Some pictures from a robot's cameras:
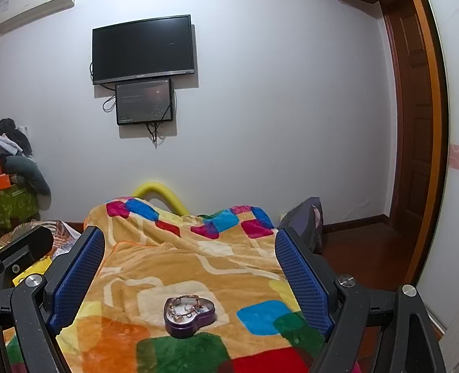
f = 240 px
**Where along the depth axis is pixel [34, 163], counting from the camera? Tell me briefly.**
That's 1.46 metres.

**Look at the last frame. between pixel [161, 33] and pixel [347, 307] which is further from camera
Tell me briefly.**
Pixel [161, 33] is deeper.

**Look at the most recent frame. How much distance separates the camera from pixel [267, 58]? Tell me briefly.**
Estimated at 1.57 metres.

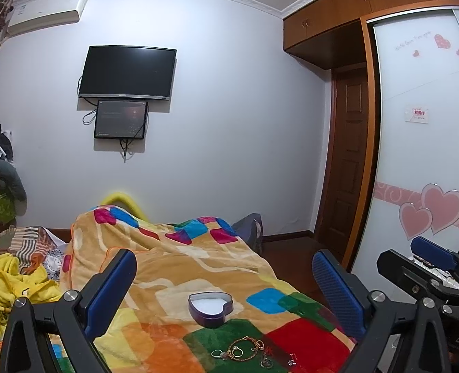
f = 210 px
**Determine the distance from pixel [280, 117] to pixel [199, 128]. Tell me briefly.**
That's roughly 0.83 metres.

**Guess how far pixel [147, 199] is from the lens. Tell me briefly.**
It's roughly 1.61 metres from the lens.

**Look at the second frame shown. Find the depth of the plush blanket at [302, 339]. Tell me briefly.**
The depth is 0.32 metres.

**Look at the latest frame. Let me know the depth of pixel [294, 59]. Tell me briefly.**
Around 1.88 metres.

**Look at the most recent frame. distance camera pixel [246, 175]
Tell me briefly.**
Somewhere near 1.93 metres.

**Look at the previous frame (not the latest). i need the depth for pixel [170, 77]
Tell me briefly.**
It's 1.52 metres away.

